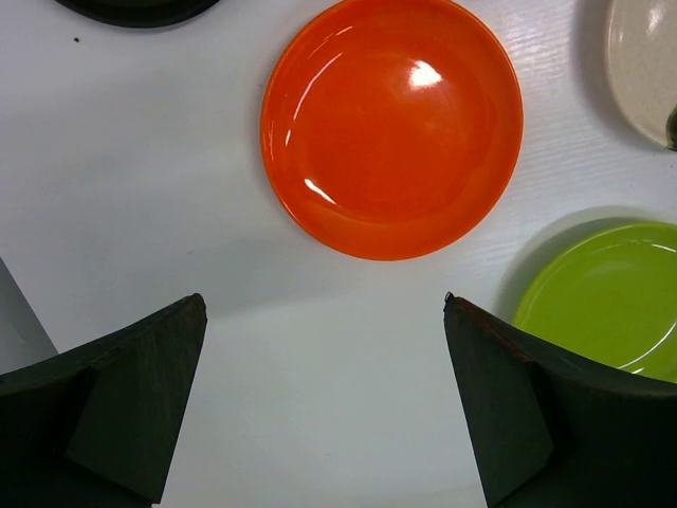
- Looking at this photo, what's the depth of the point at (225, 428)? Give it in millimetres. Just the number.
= 338
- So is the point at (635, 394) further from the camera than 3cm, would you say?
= yes
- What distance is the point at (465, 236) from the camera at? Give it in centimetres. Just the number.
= 27.8
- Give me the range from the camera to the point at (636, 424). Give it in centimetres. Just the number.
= 5.3
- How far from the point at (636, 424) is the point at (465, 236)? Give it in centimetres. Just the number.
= 23.2
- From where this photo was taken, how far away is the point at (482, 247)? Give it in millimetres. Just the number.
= 281
